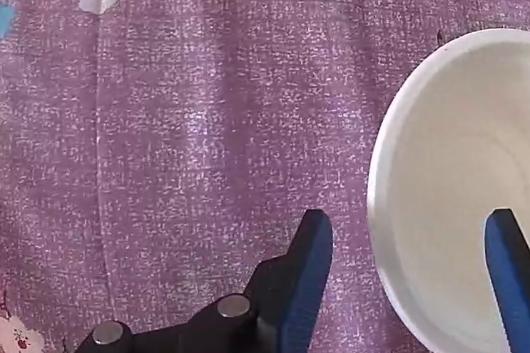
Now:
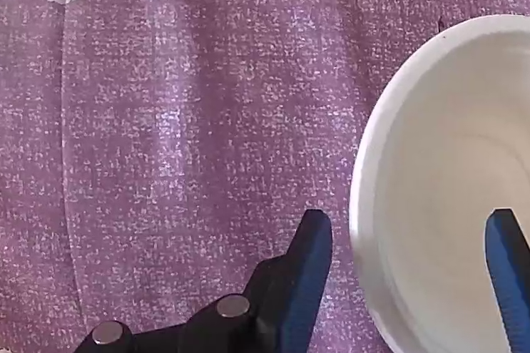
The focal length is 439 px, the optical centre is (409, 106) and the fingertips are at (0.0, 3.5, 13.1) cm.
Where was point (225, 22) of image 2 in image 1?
[246, 33]
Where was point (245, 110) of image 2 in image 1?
[265, 111]
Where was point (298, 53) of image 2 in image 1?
[311, 61]
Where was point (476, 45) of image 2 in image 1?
[474, 56]
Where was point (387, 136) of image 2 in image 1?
[397, 137]
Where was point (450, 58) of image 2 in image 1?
[450, 68]
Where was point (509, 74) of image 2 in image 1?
[504, 82]
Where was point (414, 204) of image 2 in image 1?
[415, 196]
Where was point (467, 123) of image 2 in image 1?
[467, 126]
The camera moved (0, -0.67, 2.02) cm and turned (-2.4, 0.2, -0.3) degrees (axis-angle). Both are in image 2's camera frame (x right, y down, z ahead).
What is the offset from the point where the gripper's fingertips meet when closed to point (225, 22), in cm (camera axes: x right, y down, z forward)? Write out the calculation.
In image 1: (246, 33)
Lens distortion: too large to triangulate
Estimated depth ≈ 14.8 cm
Right of the camera ≈ -6.7 cm
Down from the camera ≈ -3.1 cm
Offset = (right, down, depth) − fingertips = (-6.7, -3.1, 14.8) − (0.0, 3.5, 13.1) = (-6.7, -6.6, 1.7) cm
If I closed now, would that point be between the fingertips? no
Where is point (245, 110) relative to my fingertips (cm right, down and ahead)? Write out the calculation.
In image 1: (265, 111)
Lens distortion: too large to triangulate
Estimated depth ≈ 14.7 cm
Right of the camera ≈ -5.8 cm
Down from the camera ≈ 0.1 cm
Offset = (right, down, depth) − fingertips = (-5.8, 0.1, 14.7) − (0.0, 3.5, 13.1) = (-5.8, -3.4, 1.6) cm
If I closed now, would that point be between the fingertips? no
